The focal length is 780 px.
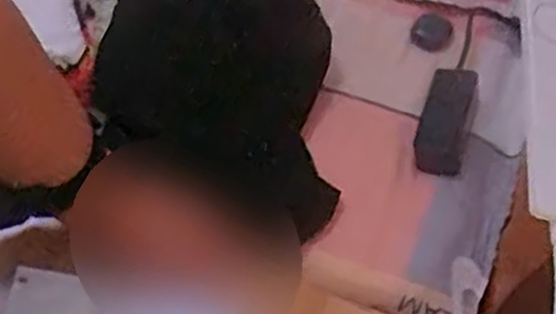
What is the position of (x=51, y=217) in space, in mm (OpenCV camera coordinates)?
(-153, 40, 525)

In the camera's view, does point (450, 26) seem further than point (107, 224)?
Yes

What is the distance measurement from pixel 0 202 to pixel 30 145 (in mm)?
77

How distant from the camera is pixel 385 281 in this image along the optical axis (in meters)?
0.84

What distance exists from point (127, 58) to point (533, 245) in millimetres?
511

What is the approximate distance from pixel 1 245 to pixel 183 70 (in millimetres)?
369

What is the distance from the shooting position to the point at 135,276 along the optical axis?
0.55 meters

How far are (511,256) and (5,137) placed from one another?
63.2 cm

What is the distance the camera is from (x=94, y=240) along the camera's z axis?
1.818 ft

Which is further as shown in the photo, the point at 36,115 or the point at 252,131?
the point at 252,131

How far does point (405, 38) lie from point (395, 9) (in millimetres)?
54

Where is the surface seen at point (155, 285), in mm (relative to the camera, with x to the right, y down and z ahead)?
(-87, 91, 554)

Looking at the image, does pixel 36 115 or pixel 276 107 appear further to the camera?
pixel 276 107

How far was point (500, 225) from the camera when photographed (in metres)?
0.91

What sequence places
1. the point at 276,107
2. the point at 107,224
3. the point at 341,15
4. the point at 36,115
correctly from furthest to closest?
the point at 341,15 → the point at 276,107 → the point at 107,224 → the point at 36,115

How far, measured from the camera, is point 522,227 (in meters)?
0.90

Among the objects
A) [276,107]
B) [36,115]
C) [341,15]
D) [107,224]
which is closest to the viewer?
[36,115]

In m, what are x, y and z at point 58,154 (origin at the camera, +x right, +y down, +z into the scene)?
(-0.131, -0.002, 0.466)

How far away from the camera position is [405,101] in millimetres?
943

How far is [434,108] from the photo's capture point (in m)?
0.93

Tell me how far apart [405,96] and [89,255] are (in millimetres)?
507

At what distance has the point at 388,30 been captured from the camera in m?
1.00

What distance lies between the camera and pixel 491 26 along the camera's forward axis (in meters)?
1.03
